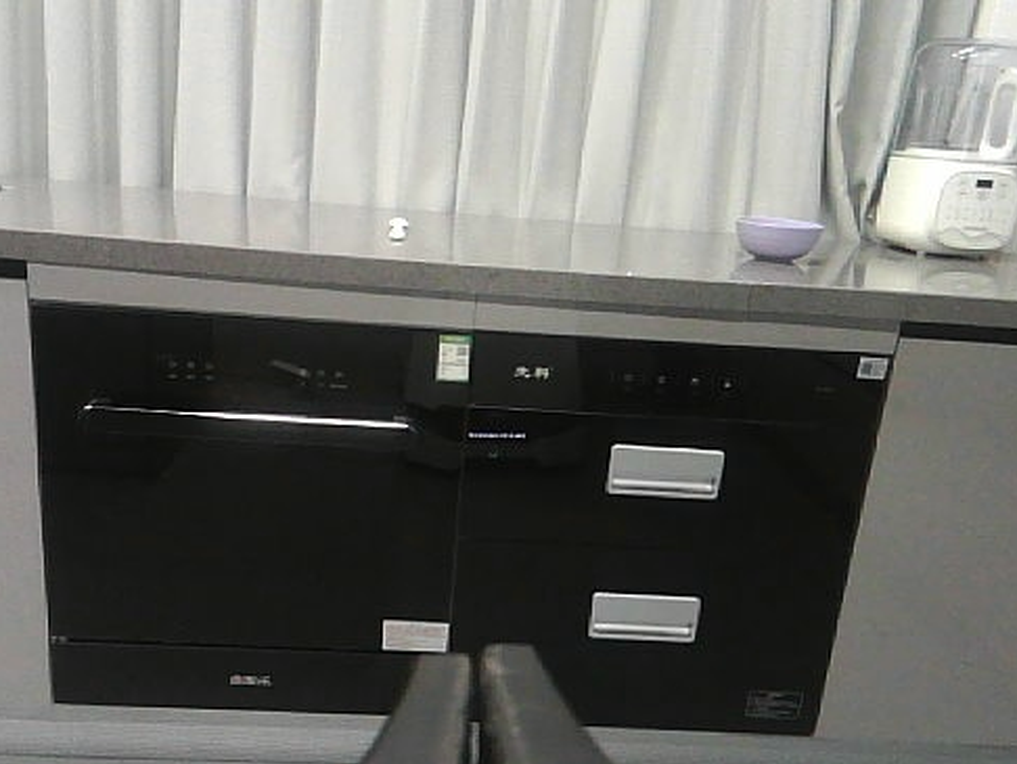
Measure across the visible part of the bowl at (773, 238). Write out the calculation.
Actual size ≈ 11.3 cm
Edge pixels: (738, 236), (815, 242)
Size in pixels = √((815 - 738)² + (242 - 236)²) = 77 px
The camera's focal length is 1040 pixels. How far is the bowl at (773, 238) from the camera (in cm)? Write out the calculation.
Depth = focal length × actual size / size in pixels = 1040 × 11.3 / 77 = 152.6 cm
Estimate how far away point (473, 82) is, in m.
1.88
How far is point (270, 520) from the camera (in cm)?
149.1
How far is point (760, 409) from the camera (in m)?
1.47
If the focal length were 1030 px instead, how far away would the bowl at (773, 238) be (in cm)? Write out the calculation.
Depth = focal length × actual size / size in pixels = 1030 × 11.3 / 77 = 151.2 cm
